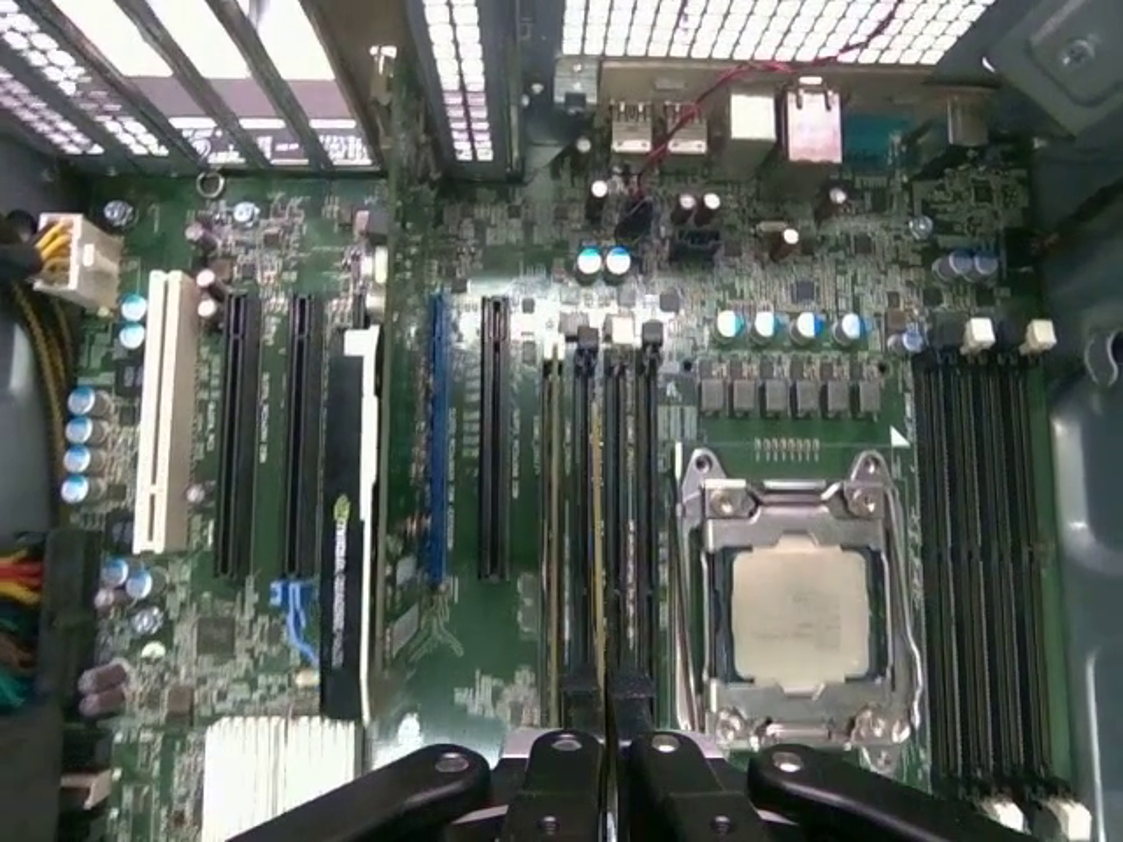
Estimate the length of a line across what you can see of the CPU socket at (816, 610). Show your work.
True size ≈ 7.6 cm
Endpoints: (672, 609), (911, 611)
Size in the image = sqrt((911 - 672)^2 + (611 - 609)^2) = 239 px
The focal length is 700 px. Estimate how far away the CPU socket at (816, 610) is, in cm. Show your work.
Depth = focal length * true size / size in the image = 700 * 7.6 / 239 = 22.3 cm
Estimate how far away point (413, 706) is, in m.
0.216
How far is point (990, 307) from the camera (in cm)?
23.6
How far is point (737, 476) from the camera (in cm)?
22.6
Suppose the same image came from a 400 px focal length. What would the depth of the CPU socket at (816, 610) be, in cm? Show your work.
Depth = focal length * true size / size in the image = 400 * 7.6 / 239 = 12.7 cm
